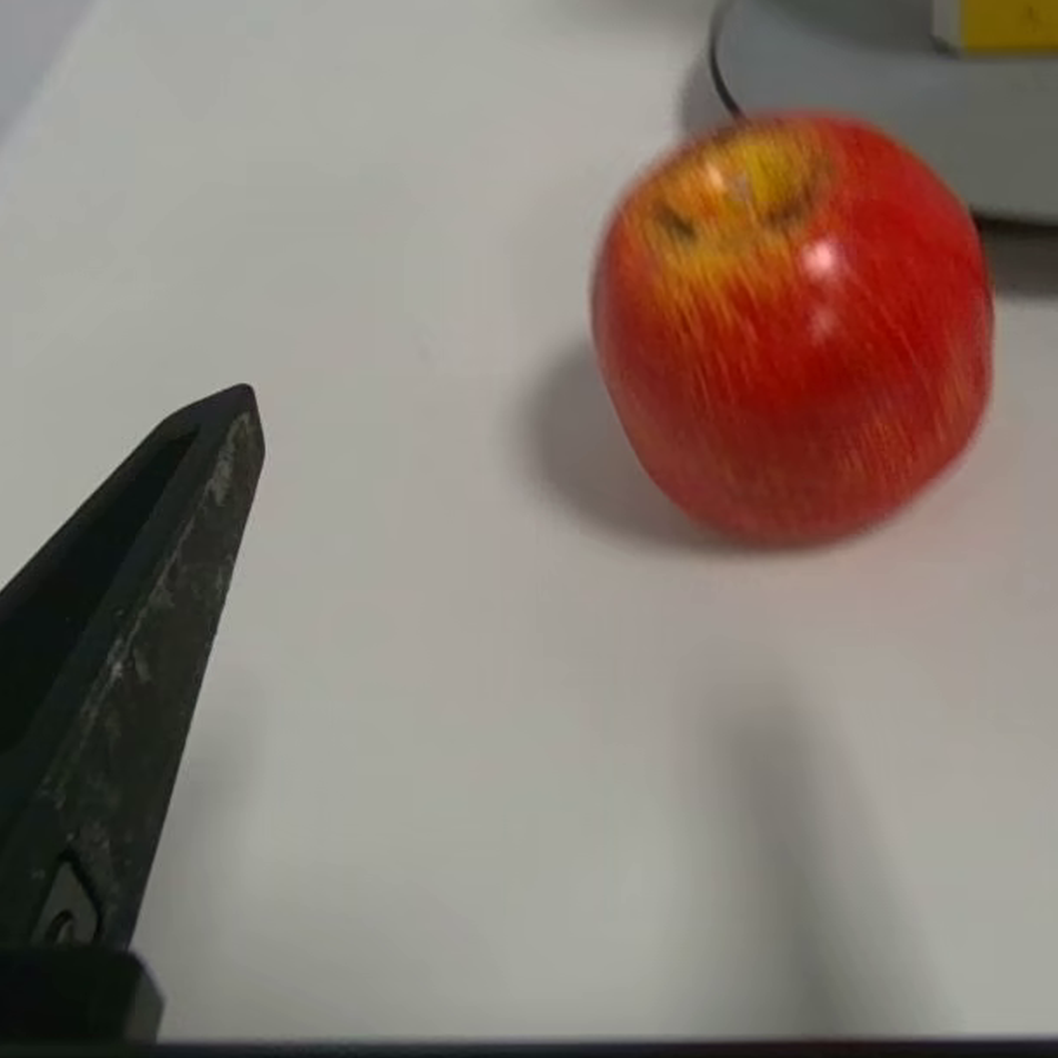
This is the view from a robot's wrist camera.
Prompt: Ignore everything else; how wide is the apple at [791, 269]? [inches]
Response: 2.8 in

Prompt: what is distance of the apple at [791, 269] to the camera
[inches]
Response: 7.4 in

